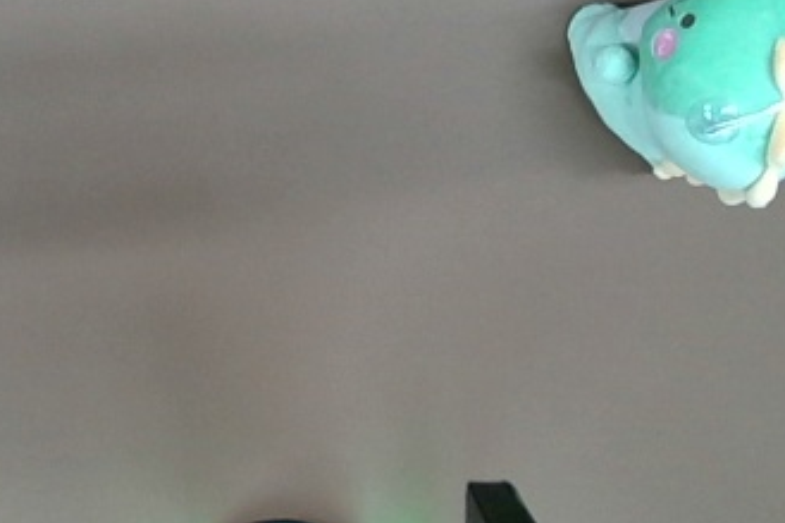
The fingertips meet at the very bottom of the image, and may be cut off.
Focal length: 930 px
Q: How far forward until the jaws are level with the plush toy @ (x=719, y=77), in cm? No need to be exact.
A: 32 centimetres
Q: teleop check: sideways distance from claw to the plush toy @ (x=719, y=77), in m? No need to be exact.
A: 0.25 metres right
